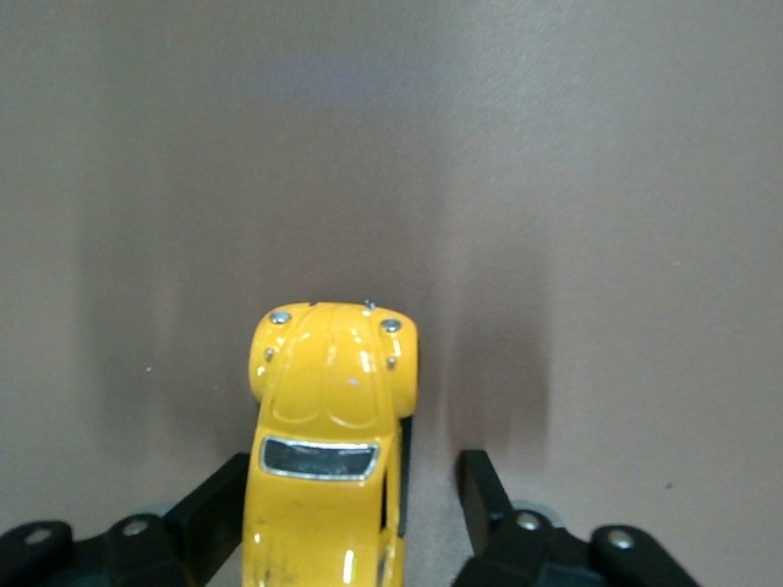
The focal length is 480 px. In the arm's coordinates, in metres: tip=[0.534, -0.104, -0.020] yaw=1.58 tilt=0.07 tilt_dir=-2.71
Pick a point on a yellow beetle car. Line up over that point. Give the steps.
Yellow beetle car: pixel (328, 417)
Going straight down, the gripper lands at: (363, 467)
Gap right in the picture ≈ -0.004 m
Gap up in the picture ≈ 0.033 m
Picture right, in the arm's axes = (cos(yaw), sin(yaw)) = (cos(1.58), sin(1.58)) = (-0.009, 1.000)
Picture up, in the arm's axes = (-sin(yaw), cos(yaw)) = (-1.000, -0.009)
Move = gap right * picture right + gap up * picture up = -0.004 * (-0.009, 1.000) + 0.033 * (-1.000, -0.009) = (-0.033, -0.004) m
Target = tip + move = (0.534, -0.104) + (-0.033, -0.004) = (0.501, -0.108) m
Length of the move = sqrt((-0.033)^2 + (-0.004)^2) = 0.033 m
Lined up already (within 0.02 m)? 0.033 >= 0.02, so no
